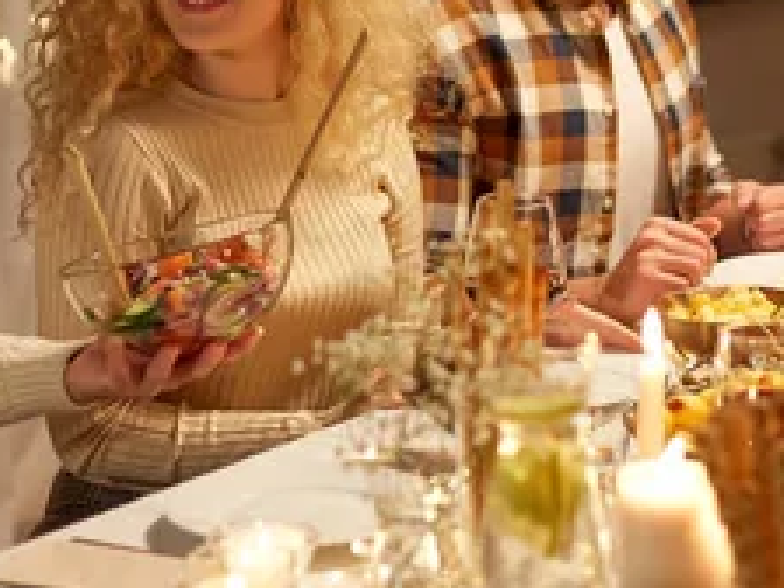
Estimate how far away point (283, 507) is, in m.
2.139
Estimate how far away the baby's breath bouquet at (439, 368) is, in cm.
191.7
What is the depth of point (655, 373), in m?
2.029
